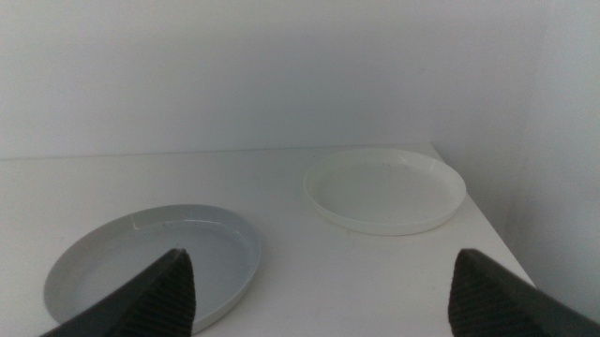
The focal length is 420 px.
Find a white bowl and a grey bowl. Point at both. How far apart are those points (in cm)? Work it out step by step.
White bowl: at (384, 190), depth ≈ 53.7 cm
Grey bowl: at (208, 251), depth ≈ 42.6 cm
Difference across the image ≈ 20.6 cm
Depth difference = 53.7 − 42.6 = 11.1 cm
Distance = √(difference across the image² + depth difference²) = √(20.6² + 11.1²) = 23.4 cm
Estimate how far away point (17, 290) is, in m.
0.38
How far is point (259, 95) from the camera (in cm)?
62.3
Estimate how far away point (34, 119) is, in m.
0.61
